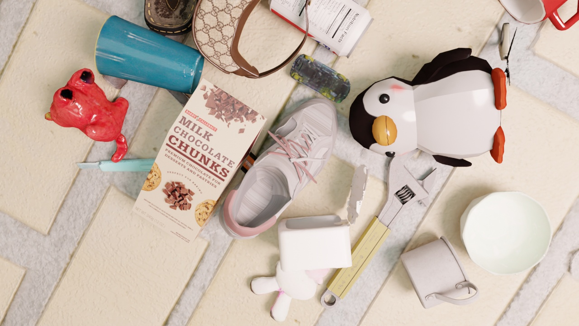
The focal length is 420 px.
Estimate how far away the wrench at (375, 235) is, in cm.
61.2
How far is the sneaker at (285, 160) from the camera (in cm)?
55.0
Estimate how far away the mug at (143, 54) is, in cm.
54.5
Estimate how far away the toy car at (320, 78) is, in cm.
59.1
